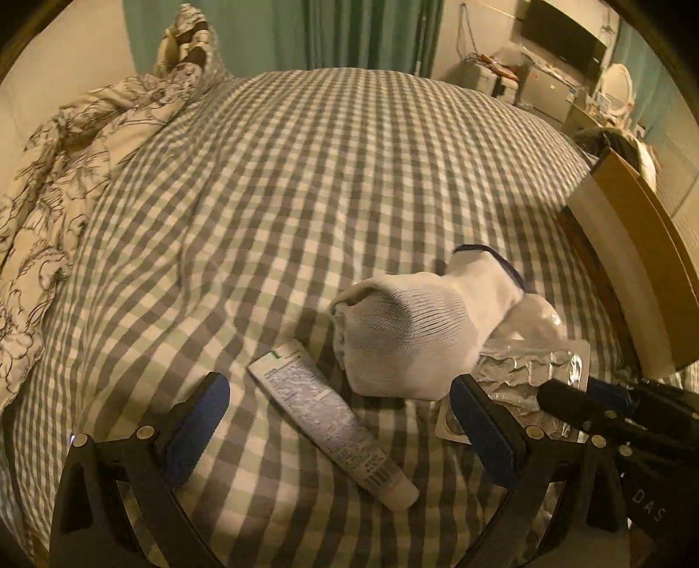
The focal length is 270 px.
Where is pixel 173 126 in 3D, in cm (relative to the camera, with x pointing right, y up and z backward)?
(-21.5, 22.5, -24.7)

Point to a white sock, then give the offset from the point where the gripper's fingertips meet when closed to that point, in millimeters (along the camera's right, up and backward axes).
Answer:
[415, 327], offset (33, 23, 20)

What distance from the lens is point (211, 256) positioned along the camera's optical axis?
17.0 cm

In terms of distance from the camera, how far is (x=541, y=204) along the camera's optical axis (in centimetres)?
22.2

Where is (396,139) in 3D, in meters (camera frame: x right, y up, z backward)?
(0.064, 0.176, -0.254)

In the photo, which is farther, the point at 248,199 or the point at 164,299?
the point at 248,199

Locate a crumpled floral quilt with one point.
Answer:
(66, 144)

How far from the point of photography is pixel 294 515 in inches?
3.23

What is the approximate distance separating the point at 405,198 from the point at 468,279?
0.353 ft

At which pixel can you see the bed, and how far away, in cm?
[306,174], 22.1 cm

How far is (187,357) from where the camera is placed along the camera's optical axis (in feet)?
0.35

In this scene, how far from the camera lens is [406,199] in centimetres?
21.8

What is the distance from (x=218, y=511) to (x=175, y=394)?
0.05 meters

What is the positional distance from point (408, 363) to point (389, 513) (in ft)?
0.28

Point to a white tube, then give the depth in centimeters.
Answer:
(328, 419), 12.7 centimeters

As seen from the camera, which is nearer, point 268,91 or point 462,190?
point 462,190

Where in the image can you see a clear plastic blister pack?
[524, 375]

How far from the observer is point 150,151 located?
21.6 cm

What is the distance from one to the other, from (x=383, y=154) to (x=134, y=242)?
24.3 centimetres

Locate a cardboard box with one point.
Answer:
(629,271)

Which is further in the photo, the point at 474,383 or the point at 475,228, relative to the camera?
the point at 475,228

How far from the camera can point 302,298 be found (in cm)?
16.8

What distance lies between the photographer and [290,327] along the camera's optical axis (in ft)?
0.52
